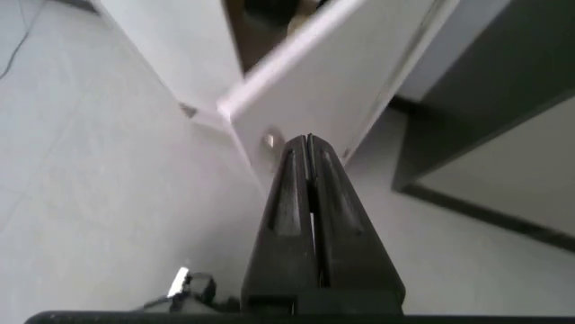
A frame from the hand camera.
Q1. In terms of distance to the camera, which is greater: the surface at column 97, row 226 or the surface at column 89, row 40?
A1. surface at column 89, row 40

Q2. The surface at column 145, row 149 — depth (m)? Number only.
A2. 1.020

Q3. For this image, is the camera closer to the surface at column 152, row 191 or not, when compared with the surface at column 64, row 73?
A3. Yes.

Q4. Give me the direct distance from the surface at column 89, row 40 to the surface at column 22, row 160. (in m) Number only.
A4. 0.523

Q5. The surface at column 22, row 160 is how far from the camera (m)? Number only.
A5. 1.043

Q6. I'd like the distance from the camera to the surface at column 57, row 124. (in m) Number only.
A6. 1.073

